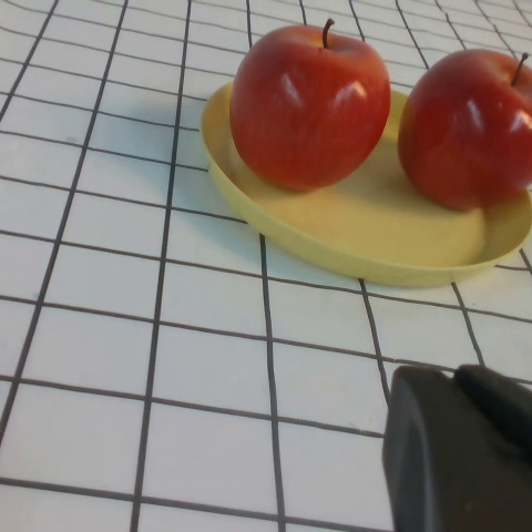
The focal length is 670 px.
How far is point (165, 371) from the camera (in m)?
0.260
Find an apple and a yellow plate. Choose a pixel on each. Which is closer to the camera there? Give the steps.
Apple: at (310, 94), depth ≈ 30.8 cm
Yellow plate: at (369, 227), depth ≈ 35.2 cm
Comparison: 30.8 < 35.2
Closer to the camera: apple
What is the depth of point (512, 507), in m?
0.072
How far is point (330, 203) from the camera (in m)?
0.361
